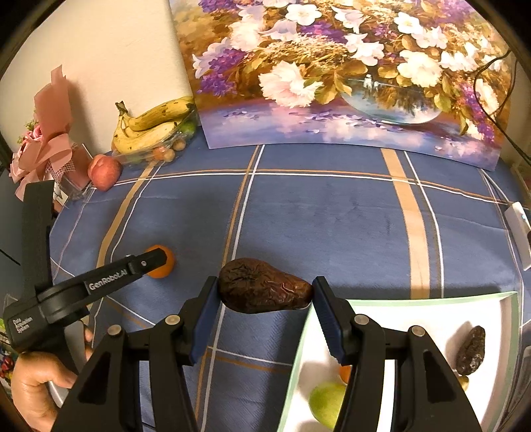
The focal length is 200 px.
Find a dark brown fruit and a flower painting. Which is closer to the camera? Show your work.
Dark brown fruit: pixel (251, 285), depth: about 10.4 cm
Flower painting: pixel (388, 74), depth: about 17.8 cm
Comparison: 10.4 < 17.8
Closer: dark brown fruit
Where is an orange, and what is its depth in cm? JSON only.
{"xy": [161, 273], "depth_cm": 21.0}
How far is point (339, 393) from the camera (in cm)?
10.5
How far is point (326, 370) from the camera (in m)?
0.142
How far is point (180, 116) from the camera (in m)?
0.301
